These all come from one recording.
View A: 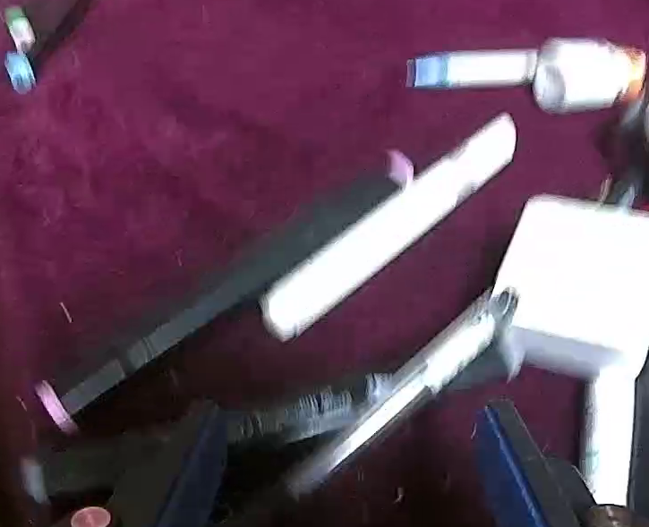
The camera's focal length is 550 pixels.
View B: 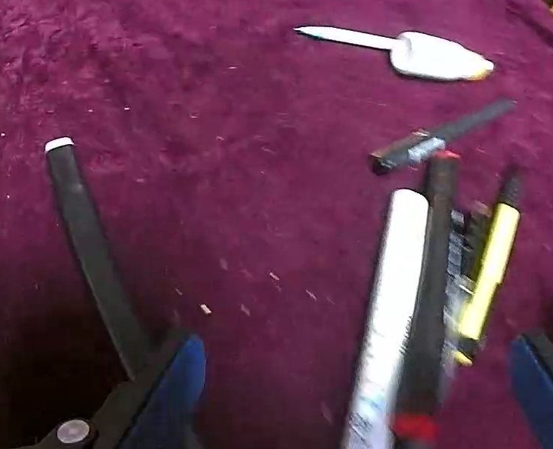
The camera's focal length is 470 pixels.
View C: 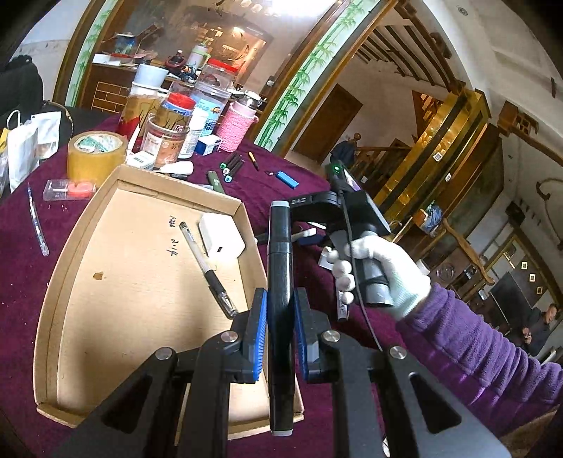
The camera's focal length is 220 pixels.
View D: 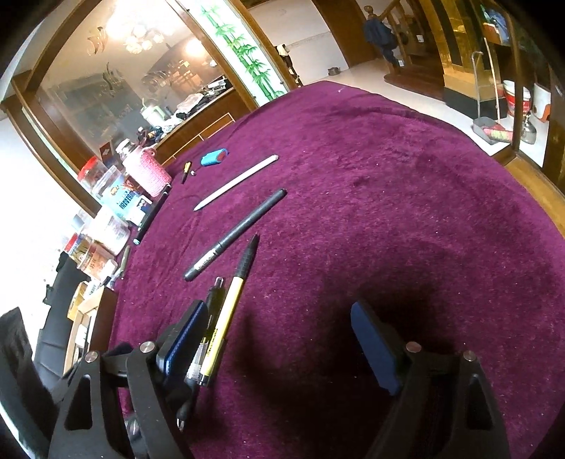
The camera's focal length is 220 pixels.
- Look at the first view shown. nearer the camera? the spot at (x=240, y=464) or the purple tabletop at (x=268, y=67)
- The spot at (x=240, y=464)
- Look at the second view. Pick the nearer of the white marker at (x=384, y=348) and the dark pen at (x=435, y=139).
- The white marker
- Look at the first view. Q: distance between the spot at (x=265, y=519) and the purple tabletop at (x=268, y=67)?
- 21.0 centimetres
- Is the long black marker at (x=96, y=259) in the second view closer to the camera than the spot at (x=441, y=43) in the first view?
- Yes
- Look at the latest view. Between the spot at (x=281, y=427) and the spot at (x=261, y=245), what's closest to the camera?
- The spot at (x=281, y=427)
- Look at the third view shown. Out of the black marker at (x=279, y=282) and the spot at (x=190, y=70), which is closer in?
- The black marker at (x=279, y=282)
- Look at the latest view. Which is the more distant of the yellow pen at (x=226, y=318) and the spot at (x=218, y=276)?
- The spot at (x=218, y=276)
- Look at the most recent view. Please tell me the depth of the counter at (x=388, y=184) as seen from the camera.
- 16.0 centimetres
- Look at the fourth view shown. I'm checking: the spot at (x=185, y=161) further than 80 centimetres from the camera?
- No
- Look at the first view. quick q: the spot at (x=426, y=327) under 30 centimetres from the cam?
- Yes
